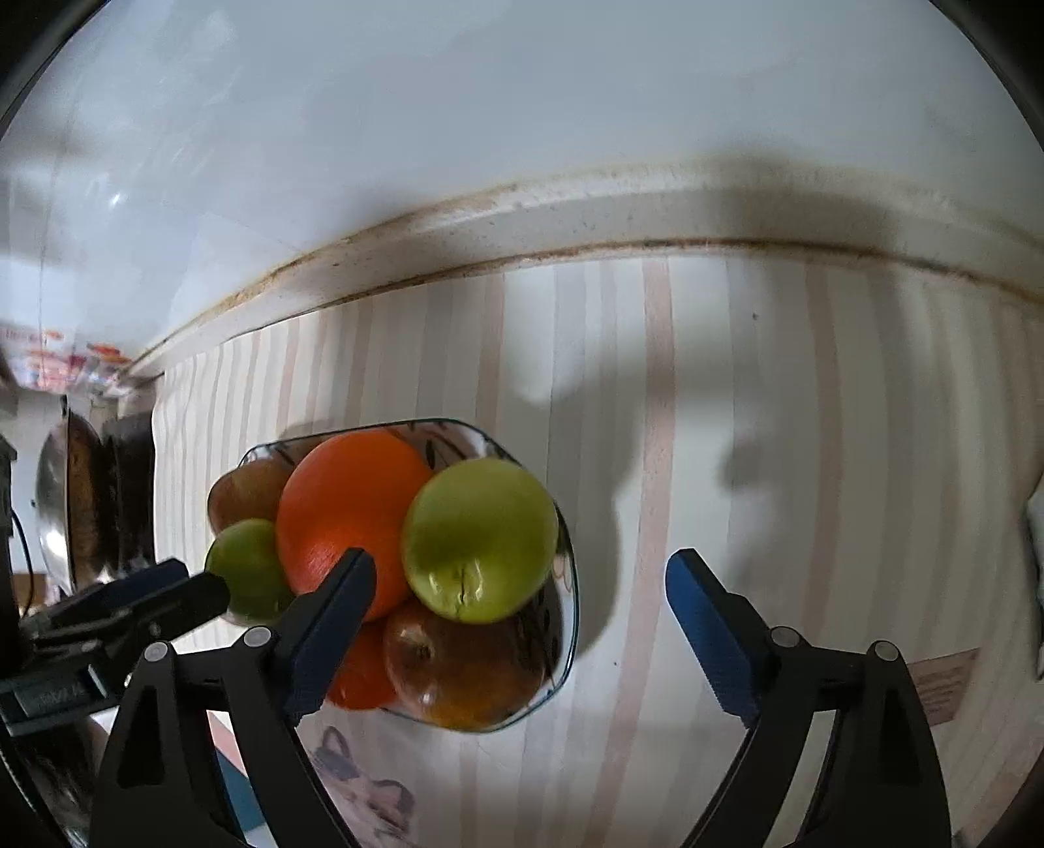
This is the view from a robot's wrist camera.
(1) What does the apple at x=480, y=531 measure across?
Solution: The physical width of the apple at x=480, y=531 comes out to 4.8 centimetres.
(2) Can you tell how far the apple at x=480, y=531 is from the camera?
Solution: The apple at x=480, y=531 sits 11.2 centimetres from the camera.
